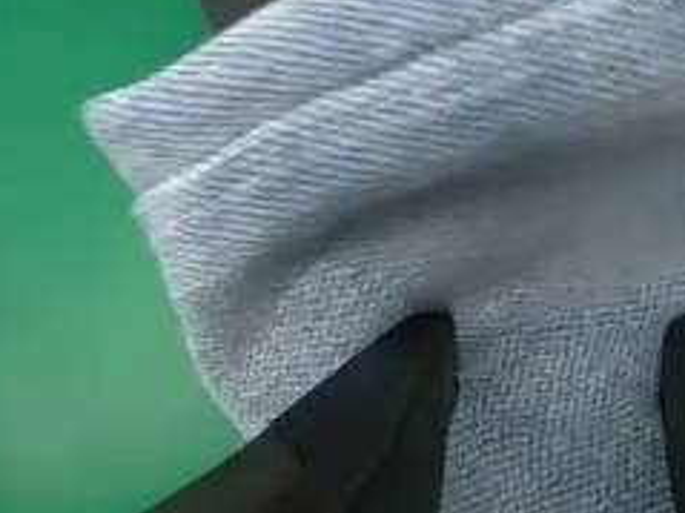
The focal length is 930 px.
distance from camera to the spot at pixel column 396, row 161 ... 9.4 cm.
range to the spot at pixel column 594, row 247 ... 10.3 cm.
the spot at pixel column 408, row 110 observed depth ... 9.2 cm.
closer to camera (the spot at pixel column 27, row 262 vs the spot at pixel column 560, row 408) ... The spot at pixel column 560, row 408.
